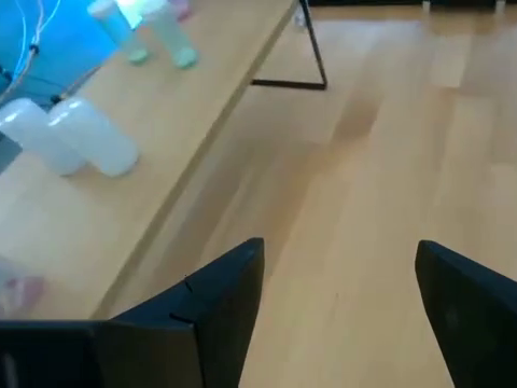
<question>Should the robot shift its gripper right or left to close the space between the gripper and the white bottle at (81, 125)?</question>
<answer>left</answer>
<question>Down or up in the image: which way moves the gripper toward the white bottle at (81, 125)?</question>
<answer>up</answer>
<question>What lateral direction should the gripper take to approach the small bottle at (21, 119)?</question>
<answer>left</answer>
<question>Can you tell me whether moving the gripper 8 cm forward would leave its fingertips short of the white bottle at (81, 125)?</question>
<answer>Yes</answer>
